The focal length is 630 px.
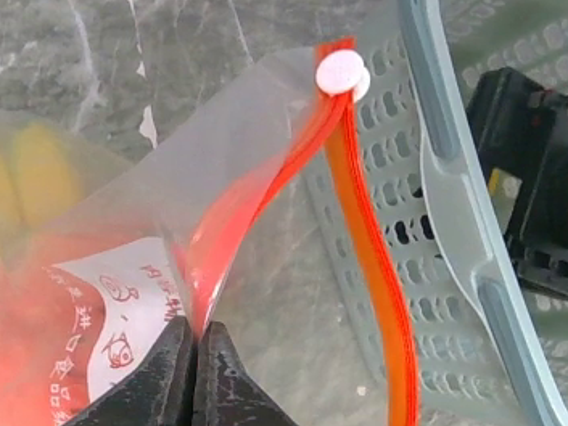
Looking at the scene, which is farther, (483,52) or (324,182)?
(483,52)

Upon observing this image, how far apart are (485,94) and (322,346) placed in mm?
189

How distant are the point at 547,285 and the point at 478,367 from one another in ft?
0.205

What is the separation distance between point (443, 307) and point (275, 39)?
22.8cm

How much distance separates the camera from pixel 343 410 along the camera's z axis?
16.67 inches

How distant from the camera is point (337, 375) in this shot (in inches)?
16.76

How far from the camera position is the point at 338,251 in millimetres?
437

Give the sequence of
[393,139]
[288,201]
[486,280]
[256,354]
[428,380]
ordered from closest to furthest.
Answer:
[486,280] → [393,139] → [428,380] → [256,354] → [288,201]

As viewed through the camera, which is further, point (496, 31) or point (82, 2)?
point (496, 31)

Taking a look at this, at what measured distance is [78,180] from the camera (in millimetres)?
353

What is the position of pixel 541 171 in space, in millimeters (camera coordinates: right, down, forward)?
(129, -21, 333)

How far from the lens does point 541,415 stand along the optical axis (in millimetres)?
274

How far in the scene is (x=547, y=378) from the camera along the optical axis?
0.277 m

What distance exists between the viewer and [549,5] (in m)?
0.421

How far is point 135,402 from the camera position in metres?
0.090

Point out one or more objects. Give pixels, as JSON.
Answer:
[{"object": "zip-top bag", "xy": [237, 182]}, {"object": "white label", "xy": [113, 323]}]

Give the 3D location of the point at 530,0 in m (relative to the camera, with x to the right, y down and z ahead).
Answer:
(0.155, -0.134, 0.423)

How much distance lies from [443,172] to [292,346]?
178 millimetres
